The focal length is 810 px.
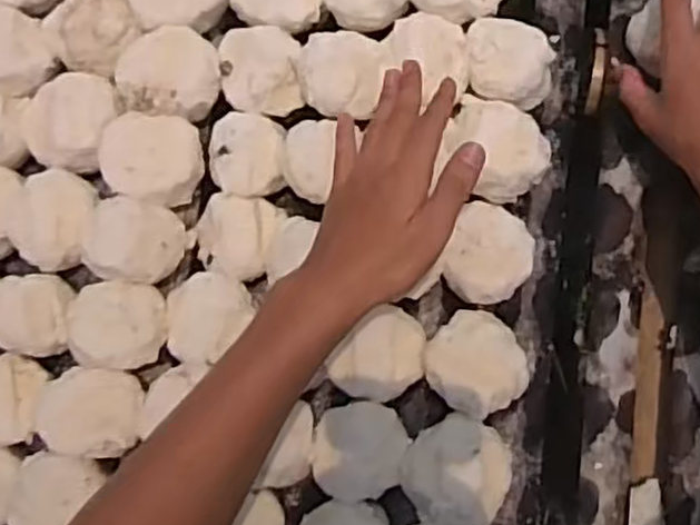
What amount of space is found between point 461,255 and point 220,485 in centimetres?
23.4

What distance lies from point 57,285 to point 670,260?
0.479m

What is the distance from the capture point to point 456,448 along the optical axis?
55.1 centimetres

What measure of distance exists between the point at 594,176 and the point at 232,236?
286 mm

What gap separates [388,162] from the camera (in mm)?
526

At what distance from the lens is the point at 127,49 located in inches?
24.88

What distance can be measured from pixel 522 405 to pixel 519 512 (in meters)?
0.077

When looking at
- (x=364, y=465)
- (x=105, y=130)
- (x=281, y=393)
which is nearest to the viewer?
(x=281, y=393)

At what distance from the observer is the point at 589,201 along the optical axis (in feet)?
2.024

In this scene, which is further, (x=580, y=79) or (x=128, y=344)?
(x=580, y=79)

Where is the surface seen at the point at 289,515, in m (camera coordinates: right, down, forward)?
(-0.043, 0.183, 0.586)

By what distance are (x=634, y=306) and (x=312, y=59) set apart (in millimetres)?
309

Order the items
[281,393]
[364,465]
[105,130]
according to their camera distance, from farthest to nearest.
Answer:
1. [105,130]
2. [364,465]
3. [281,393]

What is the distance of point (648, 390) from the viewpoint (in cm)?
61.8

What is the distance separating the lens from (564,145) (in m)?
0.625

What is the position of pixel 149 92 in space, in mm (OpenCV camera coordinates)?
(-148, -126, 618)

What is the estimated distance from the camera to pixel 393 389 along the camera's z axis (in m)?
0.583

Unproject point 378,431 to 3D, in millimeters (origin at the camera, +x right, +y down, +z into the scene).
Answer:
(21, 119, 568)

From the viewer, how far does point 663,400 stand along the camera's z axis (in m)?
0.606

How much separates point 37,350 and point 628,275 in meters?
0.441

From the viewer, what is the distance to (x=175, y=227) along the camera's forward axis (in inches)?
24.57

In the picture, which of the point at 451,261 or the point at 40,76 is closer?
the point at 451,261

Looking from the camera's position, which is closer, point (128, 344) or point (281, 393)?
point (281, 393)
